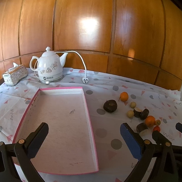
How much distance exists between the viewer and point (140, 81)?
52.5 cm

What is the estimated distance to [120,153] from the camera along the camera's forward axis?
0.154m

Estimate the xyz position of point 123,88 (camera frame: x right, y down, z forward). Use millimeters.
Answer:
(163, -13, 410)

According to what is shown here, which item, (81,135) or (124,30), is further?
(124,30)

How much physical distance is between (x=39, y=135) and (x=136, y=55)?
59.9cm

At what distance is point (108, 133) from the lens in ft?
0.674

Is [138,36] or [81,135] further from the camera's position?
[138,36]

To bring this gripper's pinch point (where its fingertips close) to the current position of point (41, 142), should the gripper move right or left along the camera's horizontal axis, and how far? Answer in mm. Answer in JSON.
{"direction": "left", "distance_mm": 44}

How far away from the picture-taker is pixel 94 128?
0.711 feet

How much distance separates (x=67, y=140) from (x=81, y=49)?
0.500 metres

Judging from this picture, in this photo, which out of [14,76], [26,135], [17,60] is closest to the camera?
[26,135]

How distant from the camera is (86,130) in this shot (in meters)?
0.206

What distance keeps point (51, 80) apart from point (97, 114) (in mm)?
313

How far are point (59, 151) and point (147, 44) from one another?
0.680 m

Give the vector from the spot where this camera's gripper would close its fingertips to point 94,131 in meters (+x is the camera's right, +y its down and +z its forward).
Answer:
(0.021, 0.062, 0.081)

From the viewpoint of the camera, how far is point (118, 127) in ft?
0.747

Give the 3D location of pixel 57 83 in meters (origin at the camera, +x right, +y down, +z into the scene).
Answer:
(-0.164, -0.040, 0.404)

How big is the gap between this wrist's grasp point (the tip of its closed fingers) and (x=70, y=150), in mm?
96

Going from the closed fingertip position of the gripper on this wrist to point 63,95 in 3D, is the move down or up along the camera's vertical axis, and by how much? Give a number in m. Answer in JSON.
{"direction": "up", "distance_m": 0.027}

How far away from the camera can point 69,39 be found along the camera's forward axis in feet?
1.544

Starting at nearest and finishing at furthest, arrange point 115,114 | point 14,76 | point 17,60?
point 115,114 → point 14,76 → point 17,60

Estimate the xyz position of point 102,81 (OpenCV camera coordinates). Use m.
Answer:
(0.064, -0.052, 0.484)

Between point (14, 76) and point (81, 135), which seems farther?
point (14, 76)

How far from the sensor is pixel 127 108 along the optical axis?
0.311 meters

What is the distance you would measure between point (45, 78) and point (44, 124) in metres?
0.390

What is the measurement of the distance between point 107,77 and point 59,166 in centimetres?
51.7

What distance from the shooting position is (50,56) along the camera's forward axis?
38.9 centimetres
